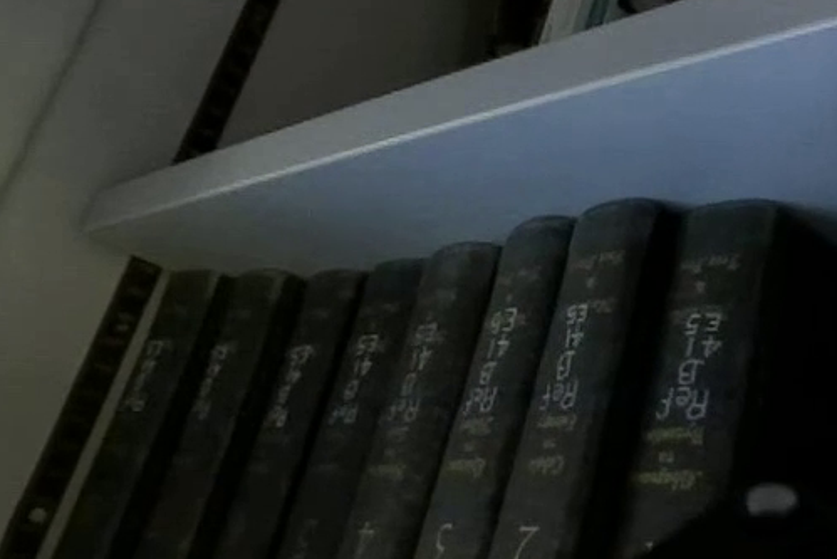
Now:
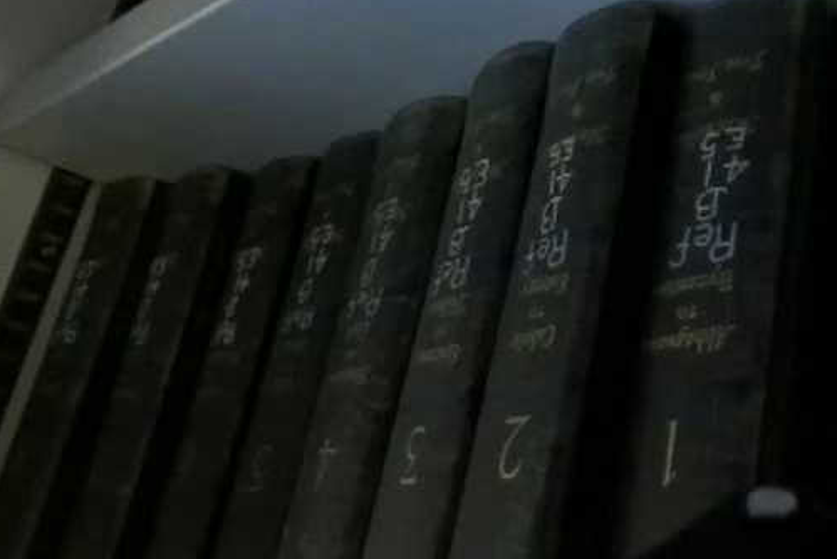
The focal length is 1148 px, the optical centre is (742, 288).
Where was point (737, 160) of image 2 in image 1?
[713, 339]
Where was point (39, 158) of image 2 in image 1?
[120, 249]
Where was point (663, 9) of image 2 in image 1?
[664, 208]
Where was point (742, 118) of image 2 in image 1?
[719, 306]
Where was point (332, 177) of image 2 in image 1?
[379, 294]
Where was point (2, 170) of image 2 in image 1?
[86, 257]
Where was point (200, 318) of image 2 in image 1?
[255, 400]
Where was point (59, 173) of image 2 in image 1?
[135, 261]
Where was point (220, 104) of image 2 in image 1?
[291, 229]
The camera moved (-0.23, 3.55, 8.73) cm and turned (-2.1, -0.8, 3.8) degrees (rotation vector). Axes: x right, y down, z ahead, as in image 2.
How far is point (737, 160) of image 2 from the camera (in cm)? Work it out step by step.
Match in image 1: (713, 339)
Lens distortion: small
Corrected for the turn = (713, 339) rotated by (2.1, 0.8, -3.8) degrees = (731, 298)
Shift in y = 298 - 160 = 138 px
Pixels from centre = 298 - 288 = 10 px
Depth = (focal length × move down - pixels from centre × move ahead) / shift = (1148 × 3.55 - 10 × 8.73) / 138 = (4075.4 - 87.3) / 138 = 3988.1 / 138 = 28.9 cm
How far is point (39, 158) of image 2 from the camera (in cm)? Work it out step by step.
Match in image 1: (120, 249)
Lens distortion: small
Corrected for the turn = (120, 249) rotated by (2.1, 0.8, -3.8) degrees = (137, 248)
Shift in x = 137 - 39 = 98 px
Pixels from centre = 137 - 742 = -605 px
Depth = (focal length × move right - pixels from centre × move ahead) / shift = (1148 × (-0.23) - (-605) × 8.73) / 98 = (-264.04 - (-5281.65)) / 98 = 5017.61 / 98 = 51.2 cm
